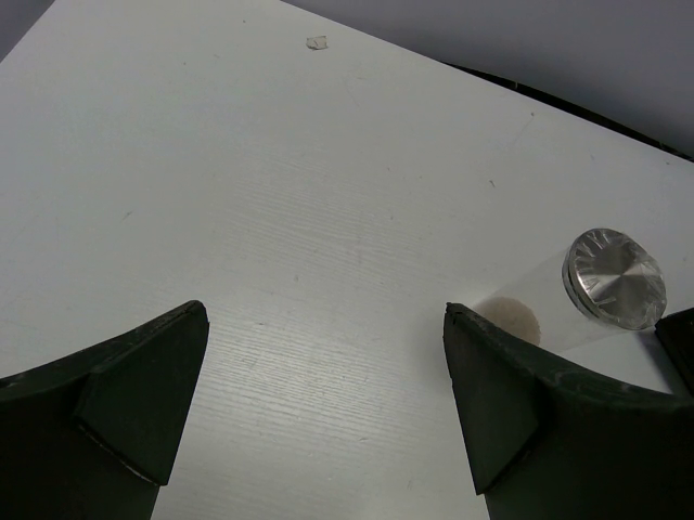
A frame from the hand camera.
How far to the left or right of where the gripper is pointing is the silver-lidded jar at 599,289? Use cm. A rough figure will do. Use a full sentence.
I need to move sideways to line up with the silver-lidded jar at 599,289, and the move is 16 cm right.

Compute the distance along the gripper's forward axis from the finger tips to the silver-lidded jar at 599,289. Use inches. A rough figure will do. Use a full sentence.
Along the gripper's pointing direction, the silver-lidded jar at 599,289 lies ahead of the fingertips by 3 in.

